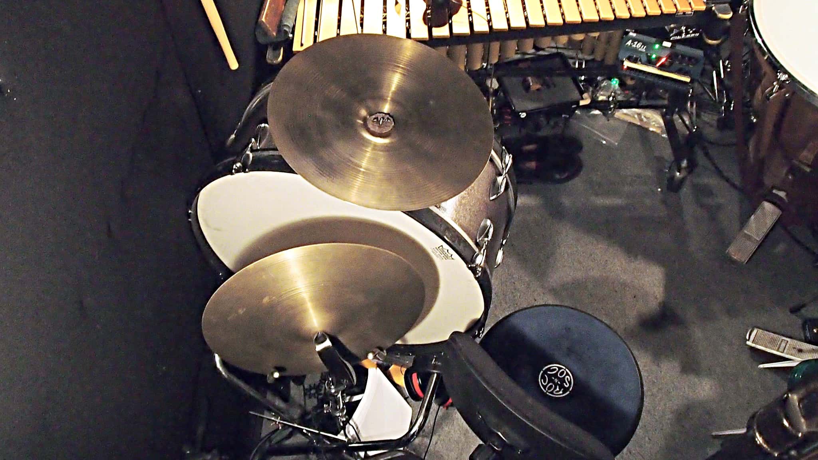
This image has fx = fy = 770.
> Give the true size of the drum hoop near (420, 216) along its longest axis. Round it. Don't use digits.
Fifty-six centimetres
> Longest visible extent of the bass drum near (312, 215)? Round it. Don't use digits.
Fifty-nine centimetres
